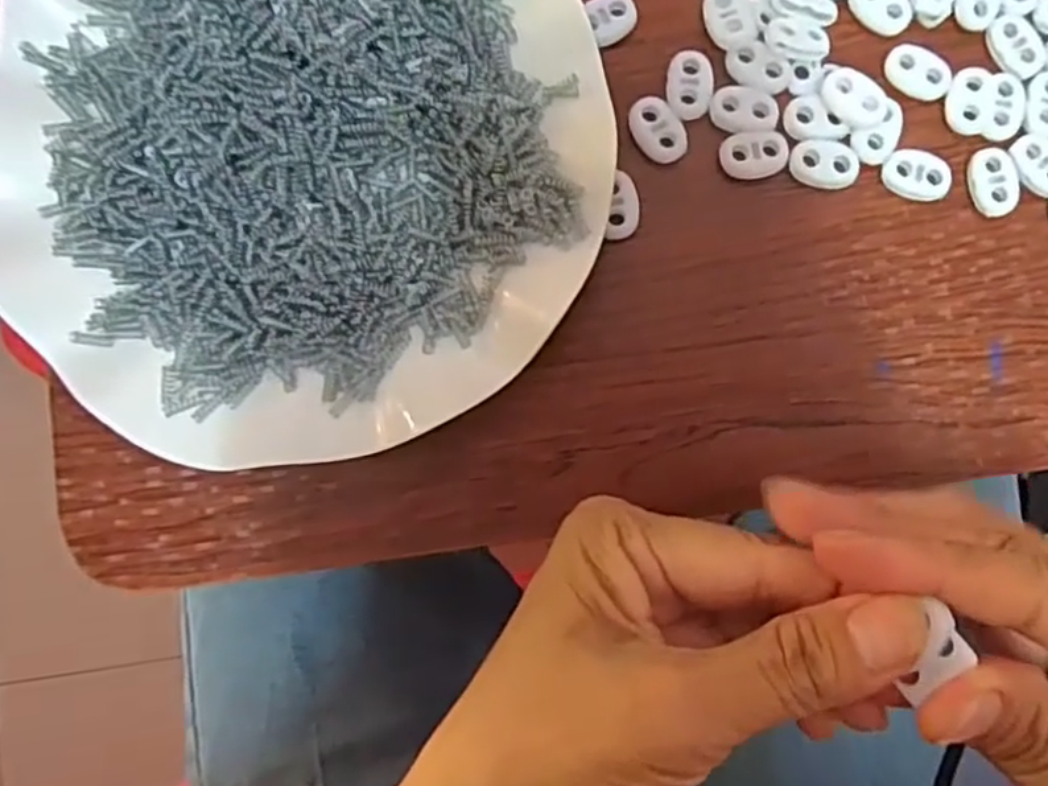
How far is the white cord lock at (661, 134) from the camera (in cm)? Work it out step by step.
Edges: (657, 96), (657, 164)
Real span ≈ 2.2 cm
Span in pixels = 164 - 96 = 68 px
Focal length ≈ 830 px
Depth = focal length * real span / span in pixels = 830 * 2.2 / 68 = 26.9 cm
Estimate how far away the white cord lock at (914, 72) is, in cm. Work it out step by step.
Edges: (885, 57), (949, 89)
Real span ≈ 2.4 cm
Span in pixels = sqrt((949 - 885)^2 + (89 - 57)^2) = 72 px
Depth = focal length * real span / span in pixels = 830 * 2.4 / 72 = 27.7 cm
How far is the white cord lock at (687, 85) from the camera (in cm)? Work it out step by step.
Edges: (688, 49), (688, 122)
Real span ≈ 2.4 cm
Span in pixels = 122 - 49 = 73 px
Depth = focal length * real span / span in pixels = 830 * 2.4 / 73 = 27.3 cm
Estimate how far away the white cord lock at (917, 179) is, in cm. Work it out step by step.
Edges: (880, 177), (952, 177)
Real span ≈ 2.4 cm
Span in pixels = 952 - 880 = 72 px
Depth = focal length * real span / span in pixels = 830 * 2.4 / 72 = 27.7 cm
